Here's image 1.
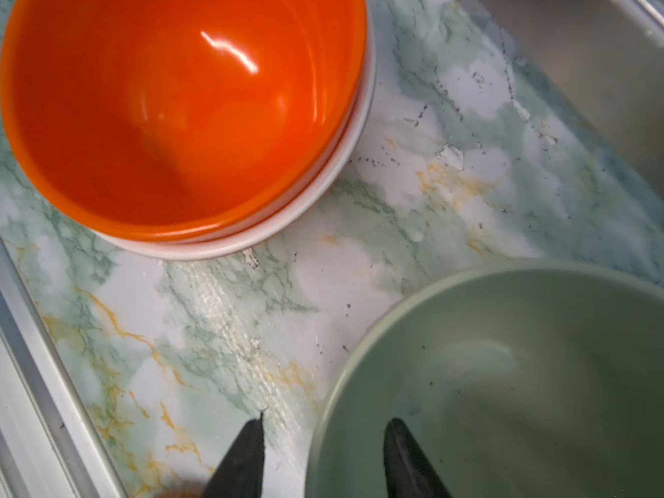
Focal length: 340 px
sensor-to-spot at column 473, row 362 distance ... 13 cm
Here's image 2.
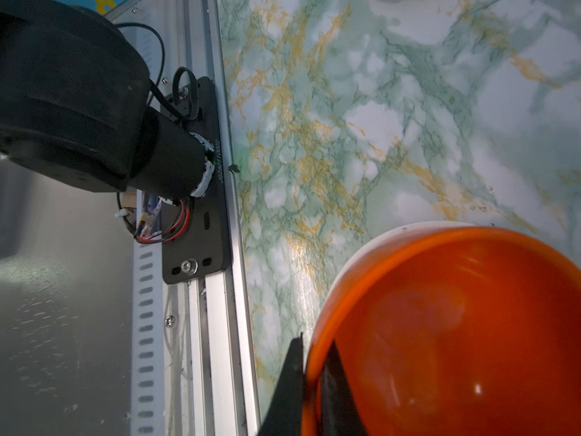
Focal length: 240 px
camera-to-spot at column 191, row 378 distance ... 21 cm
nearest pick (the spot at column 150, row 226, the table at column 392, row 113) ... the table at column 392, row 113
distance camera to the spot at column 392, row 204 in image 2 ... 18 cm
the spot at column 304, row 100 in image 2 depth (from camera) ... 23 cm
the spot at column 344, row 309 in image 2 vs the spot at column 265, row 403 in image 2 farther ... the spot at column 265, row 403 in image 2
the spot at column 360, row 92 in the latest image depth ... 21 cm
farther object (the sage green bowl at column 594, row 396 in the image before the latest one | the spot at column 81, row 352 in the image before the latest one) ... the spot at column 81, row 352 in the image before the latest one
